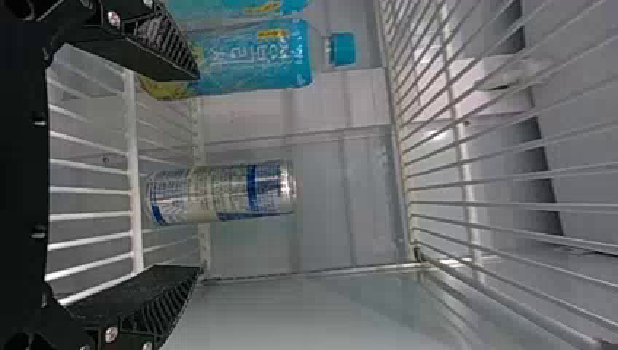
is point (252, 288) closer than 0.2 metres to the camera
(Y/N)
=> N
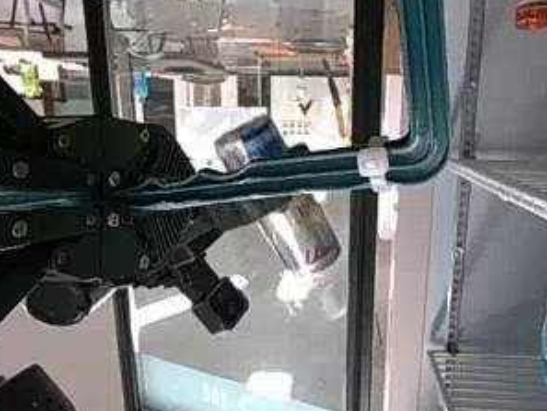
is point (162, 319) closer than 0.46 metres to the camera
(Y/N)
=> N
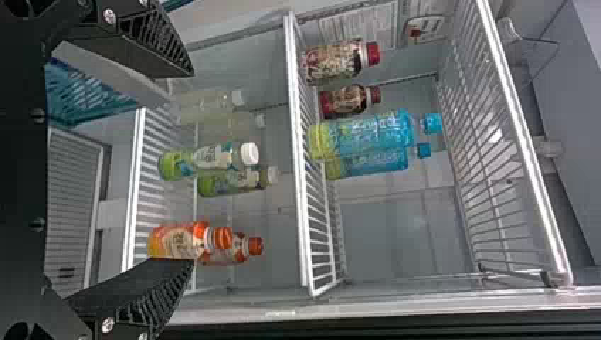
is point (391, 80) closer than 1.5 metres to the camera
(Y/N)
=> Y
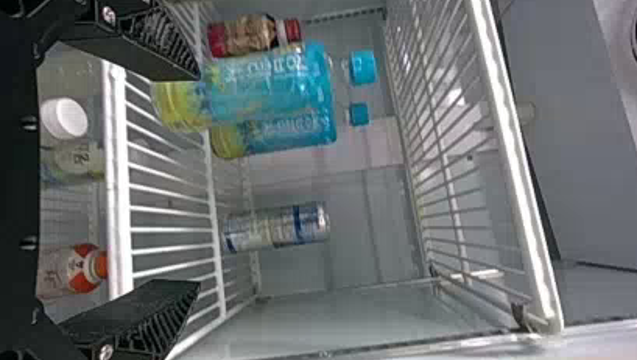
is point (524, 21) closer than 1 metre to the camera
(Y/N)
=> Y
